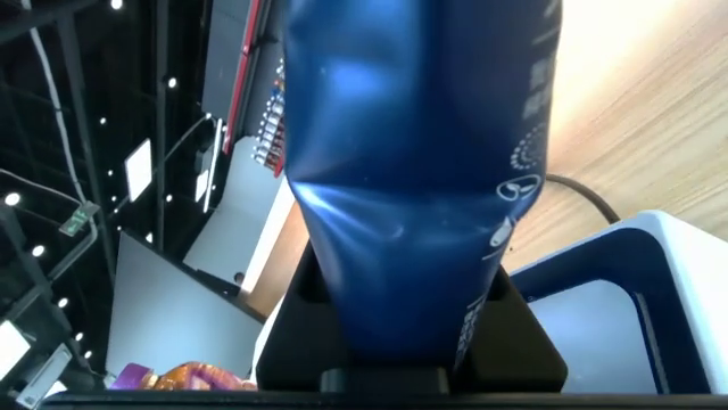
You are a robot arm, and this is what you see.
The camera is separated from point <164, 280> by 58 centimeters.
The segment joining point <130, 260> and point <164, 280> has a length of 6 centimeters.
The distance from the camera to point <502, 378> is 7 centimeters.
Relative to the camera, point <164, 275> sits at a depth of 58 centimeters.
